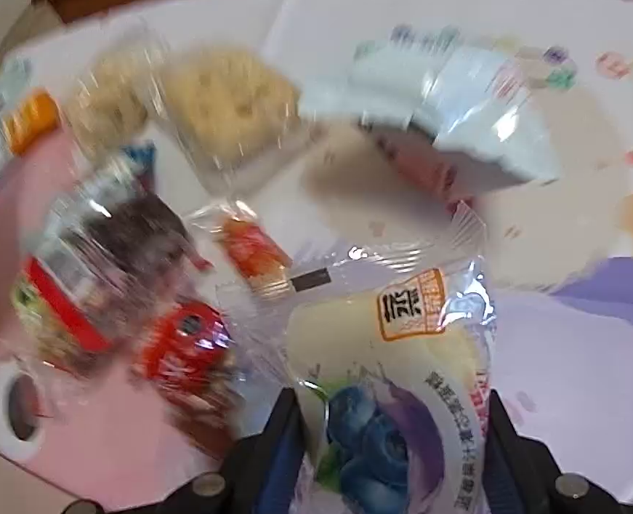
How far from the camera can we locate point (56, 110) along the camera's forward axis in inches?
11.49

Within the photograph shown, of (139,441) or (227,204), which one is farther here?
(227,204)

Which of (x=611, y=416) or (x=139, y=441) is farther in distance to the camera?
(x=139, y=441)

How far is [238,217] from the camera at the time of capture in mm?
223

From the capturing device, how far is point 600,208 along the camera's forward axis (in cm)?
18.4

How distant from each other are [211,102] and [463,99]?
5.25 inches

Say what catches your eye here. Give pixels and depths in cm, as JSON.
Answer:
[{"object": "small orange packet", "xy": [256, 254], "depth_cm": 19.3}, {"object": "open white bag", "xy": [460, 112], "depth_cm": 13.6}, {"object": "pale cracker bag", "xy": [227, 105], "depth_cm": 21.4}, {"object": "dark snack bag", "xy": [126, 243], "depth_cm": 20.2}, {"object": "blueberry cake packet", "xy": [398, 424], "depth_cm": 9.4}, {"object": "red wrapper", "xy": [184, 348], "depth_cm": 17.6}]

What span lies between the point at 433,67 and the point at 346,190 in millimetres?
85

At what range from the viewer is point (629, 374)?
155mm

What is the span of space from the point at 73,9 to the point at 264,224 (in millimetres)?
1092

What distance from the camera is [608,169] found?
0.620ft

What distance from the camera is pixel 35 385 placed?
22.2 centimetres

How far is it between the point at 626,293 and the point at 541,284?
43 mm

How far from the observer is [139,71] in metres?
0.237

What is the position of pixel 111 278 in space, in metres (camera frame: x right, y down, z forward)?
(-0.098, 0.009, 0.195)

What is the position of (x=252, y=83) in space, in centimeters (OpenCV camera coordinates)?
(-3.5, -8.9, 21.6)

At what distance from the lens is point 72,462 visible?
0.201m

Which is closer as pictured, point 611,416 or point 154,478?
point 611,416
